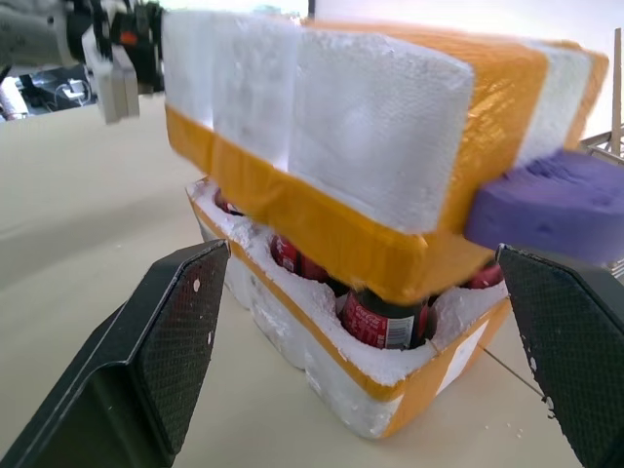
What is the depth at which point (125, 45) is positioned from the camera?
0.32 meters

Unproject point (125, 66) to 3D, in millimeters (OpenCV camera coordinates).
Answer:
(-148, -135, 308)

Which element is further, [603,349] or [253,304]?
[253,304]

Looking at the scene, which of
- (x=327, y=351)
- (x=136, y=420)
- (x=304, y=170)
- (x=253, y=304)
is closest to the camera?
(x=136, y=420)

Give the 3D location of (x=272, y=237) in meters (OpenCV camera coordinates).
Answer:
(-0.027, 0.003, 0.297)

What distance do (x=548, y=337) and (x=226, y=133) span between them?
0.658 feet

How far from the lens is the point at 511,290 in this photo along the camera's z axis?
9.7 cm

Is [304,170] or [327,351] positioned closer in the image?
[304,170]

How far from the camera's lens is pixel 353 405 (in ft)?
0.81

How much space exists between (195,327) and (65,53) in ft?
1.22

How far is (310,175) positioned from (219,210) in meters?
0.17

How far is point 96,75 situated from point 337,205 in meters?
0.26

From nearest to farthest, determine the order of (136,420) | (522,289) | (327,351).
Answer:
1. (136,420)
2. (522,289)
3. (327,351)

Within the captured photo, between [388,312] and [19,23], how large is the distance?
0.39 meters

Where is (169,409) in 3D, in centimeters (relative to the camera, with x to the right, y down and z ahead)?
(-2.4, 3.1, 6.7)

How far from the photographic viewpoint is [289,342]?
297 mm

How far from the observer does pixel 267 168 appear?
204 millimetres

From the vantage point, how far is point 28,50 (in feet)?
1.11

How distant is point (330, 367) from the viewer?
9.80 inches

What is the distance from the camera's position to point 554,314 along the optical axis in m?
0.08

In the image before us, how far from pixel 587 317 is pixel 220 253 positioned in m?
0.08

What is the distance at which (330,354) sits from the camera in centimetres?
23.9

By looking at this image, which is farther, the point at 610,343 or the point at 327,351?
the point at 327,351
